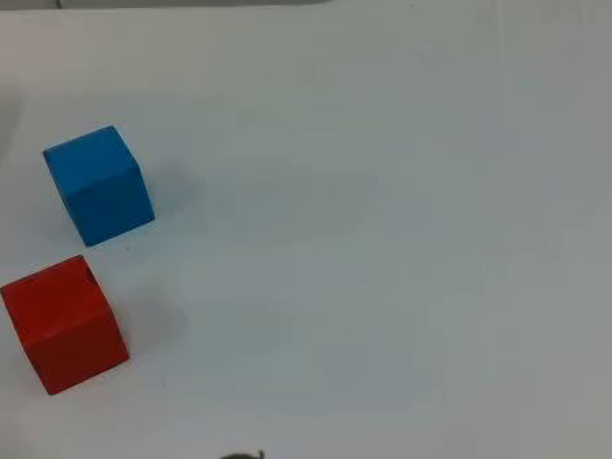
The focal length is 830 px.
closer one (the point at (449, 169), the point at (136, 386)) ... point at (136, 386)
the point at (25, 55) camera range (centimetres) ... 71.3
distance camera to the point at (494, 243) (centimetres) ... 52.8
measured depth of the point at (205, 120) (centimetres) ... 63.7
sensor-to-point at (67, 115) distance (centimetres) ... 65.2
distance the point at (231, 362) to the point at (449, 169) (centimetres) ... 21.2
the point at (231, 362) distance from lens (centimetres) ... 47.8
